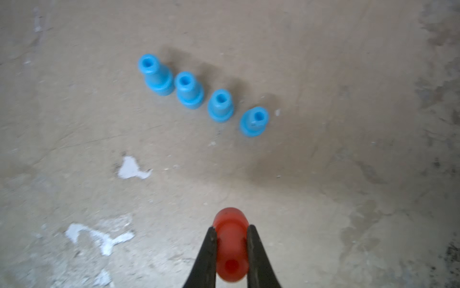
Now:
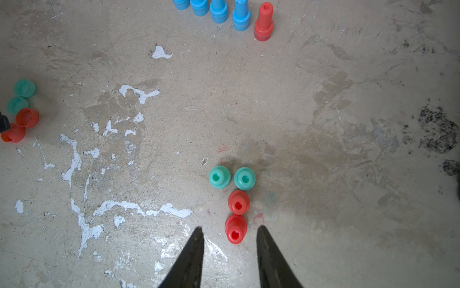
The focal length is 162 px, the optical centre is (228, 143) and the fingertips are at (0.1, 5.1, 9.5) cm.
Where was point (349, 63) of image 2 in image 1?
[379, 187]
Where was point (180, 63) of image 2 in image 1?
[163, 187]
